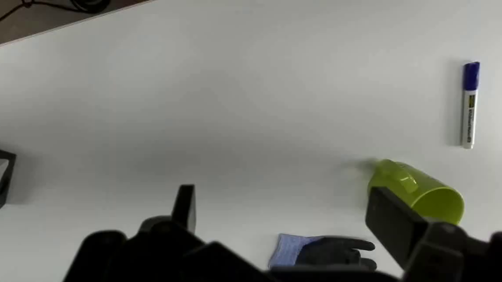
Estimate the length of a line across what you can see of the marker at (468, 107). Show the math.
Actual size ≈ 13.5 cm
Endpoints: (466, 148), (471, 62)
Apparent size = √((471 − 466)² + (148 − 62)²) = 86 px
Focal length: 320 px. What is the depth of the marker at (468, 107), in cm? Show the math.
Depth = focal length × actual size ÷ apparent size = 320 × 13.5 ÷ 86 = 50.2 cm
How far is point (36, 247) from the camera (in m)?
0.511
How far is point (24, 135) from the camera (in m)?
0.443
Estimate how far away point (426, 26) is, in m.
0.443
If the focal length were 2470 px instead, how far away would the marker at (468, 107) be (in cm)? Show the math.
Depth = focal length × actual size ÷ apparent size = 2470 × 13.5 ÷ 86 = 387.7 cm
